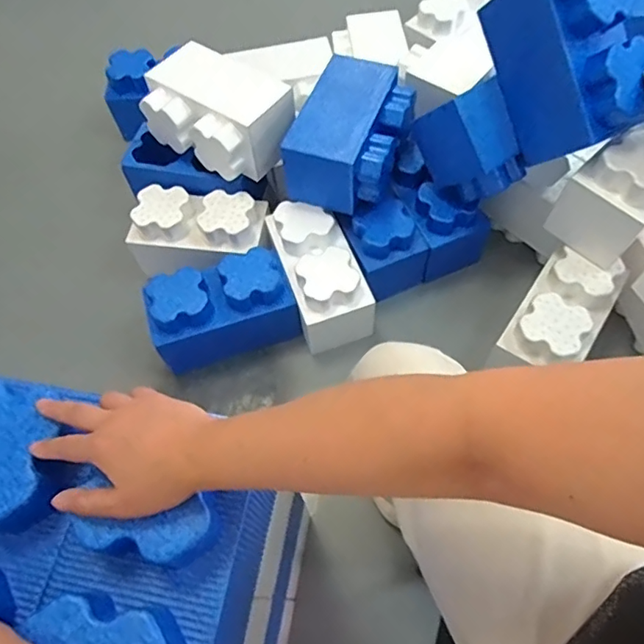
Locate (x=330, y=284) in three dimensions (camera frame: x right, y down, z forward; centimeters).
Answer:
(1.7, -7.6, 105.7)

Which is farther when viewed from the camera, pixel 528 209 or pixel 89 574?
pixel 528 209

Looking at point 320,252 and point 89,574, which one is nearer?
point 89,574

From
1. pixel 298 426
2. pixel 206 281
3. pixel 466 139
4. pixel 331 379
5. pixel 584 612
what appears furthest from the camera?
pixel 331 379

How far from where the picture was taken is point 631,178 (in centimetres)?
88.5

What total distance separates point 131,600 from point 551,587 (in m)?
0.352

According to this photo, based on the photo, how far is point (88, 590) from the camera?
0.433 meters

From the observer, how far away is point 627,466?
22.6 cm

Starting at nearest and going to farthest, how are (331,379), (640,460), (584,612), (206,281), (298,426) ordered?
(640,460) → (298,426) → (584,612) → (206,281) → (331,379)

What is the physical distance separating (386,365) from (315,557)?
21.49 inches

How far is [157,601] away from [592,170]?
0.925m

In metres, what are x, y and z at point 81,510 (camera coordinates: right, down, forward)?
(-0.183, 0.144, 0.403)

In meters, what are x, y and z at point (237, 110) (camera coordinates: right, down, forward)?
(-0.174, -0.436, 1.087)

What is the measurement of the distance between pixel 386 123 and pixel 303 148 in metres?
0.196

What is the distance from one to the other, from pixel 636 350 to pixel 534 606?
870mm

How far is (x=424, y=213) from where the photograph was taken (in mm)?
1162

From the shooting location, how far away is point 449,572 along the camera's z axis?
512 mm

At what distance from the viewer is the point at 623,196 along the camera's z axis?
911mm

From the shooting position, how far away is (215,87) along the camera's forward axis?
111.4cm

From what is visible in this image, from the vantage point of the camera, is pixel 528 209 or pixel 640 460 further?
pixel 528 209

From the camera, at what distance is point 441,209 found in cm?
112.9

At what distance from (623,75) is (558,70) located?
0.109 meters

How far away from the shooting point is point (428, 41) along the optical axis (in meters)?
1.426
